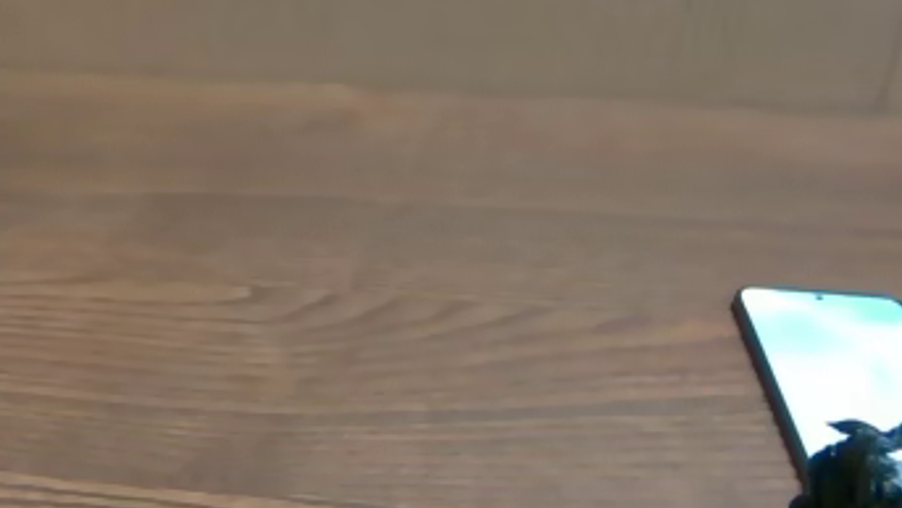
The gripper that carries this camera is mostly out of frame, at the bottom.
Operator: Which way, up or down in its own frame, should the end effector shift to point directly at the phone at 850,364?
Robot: You'd move down.
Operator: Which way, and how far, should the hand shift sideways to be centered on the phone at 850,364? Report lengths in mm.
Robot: That's 211 millimetres to the right.
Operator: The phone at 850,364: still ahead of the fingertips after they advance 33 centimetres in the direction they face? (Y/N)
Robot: N.
